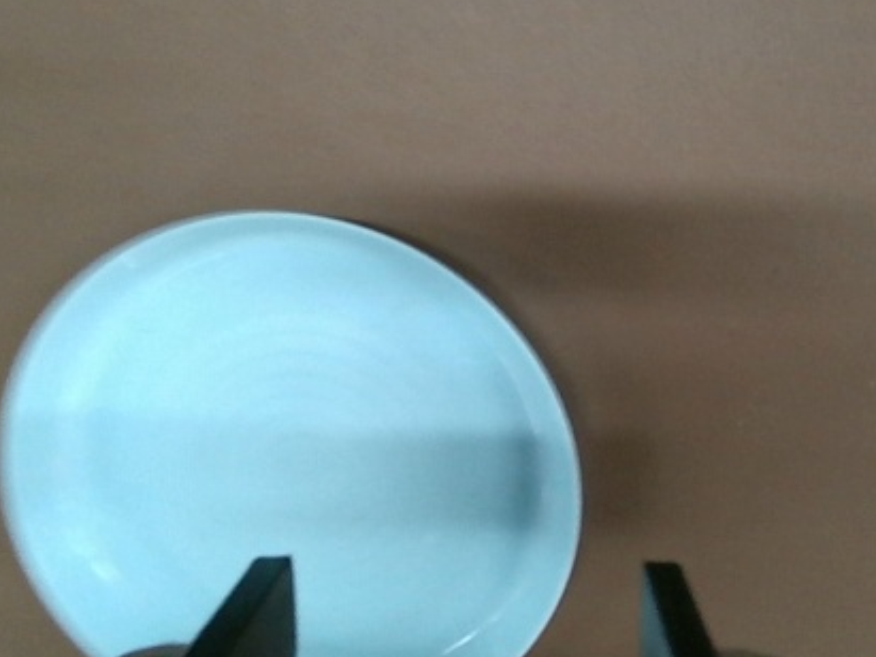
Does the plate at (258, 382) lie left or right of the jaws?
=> left
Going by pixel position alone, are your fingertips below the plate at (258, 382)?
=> yes
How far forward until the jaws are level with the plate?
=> 4.4 in
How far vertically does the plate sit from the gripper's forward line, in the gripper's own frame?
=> 0.8 in up
